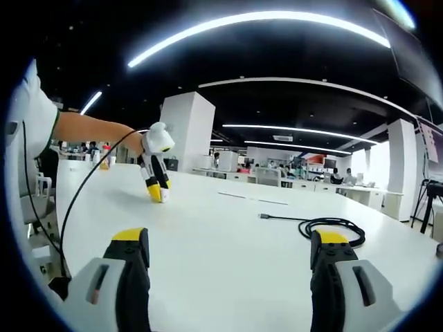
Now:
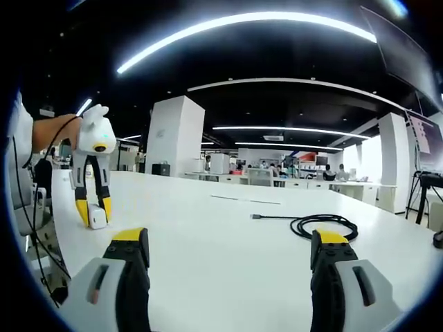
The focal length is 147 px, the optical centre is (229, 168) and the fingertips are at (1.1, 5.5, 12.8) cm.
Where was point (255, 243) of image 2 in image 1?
[262, 243]
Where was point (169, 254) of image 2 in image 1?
[172, 250]
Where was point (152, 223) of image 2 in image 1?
[157, 218]
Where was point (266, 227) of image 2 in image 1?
[272, 228]
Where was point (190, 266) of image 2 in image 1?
[193, 263]
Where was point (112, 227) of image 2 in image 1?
[116, 221]
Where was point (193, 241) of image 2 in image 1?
[198, 238]
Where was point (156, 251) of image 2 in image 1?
[159, 246]
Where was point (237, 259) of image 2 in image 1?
[242, 259]
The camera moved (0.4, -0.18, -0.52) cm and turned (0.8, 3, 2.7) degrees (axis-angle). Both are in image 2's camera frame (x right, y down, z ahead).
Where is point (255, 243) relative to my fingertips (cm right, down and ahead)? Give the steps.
Match in image 1: (262, 243)
Lens distortion: too large to triangulate
Depth ≈ 22.2 cm
Right of the camera ≈ 4.4 cm
Down from the camera ≈ 12.6 cm
From the fingertips = (right, down, depth) - fingertips = (4.4, 12.6, 22.2) - (1.1, 5.5, 12.8) = (3.3, 7.1, 9.4) cm
Between the fingers? no
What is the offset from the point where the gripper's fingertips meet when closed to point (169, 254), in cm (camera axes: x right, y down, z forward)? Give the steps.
Match in image 1: (172, 250)
Lens distortion: too large to triangulate
Depth ≈ 16.3 cm
Right of the camera ≈ -8.3 cm
Down from the camera ≈ 11.8 cm
From the fingertips = (right, down, depth) - fingertips = (-8.3, 11.8, 16.3) - (1.1, 5.5, 12.8) = (-9.4, 6.3, 3.5) cm
Between the fingers? no
